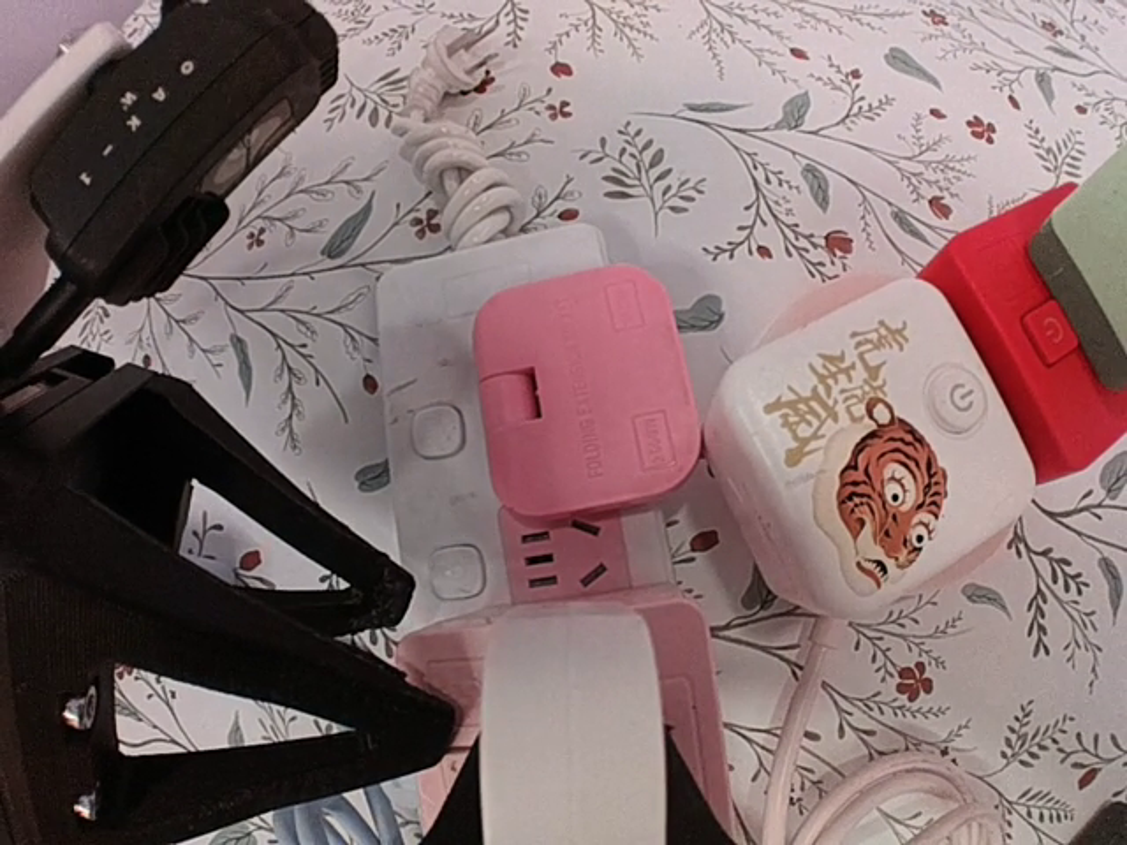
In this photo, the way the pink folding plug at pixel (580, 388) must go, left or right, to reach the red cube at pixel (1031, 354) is right.
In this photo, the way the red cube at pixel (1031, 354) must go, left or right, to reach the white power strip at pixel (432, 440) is left.
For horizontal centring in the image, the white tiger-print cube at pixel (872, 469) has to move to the left.
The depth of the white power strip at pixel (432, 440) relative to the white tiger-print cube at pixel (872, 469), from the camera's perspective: farther.
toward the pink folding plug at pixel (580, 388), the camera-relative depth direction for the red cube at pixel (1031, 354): farther
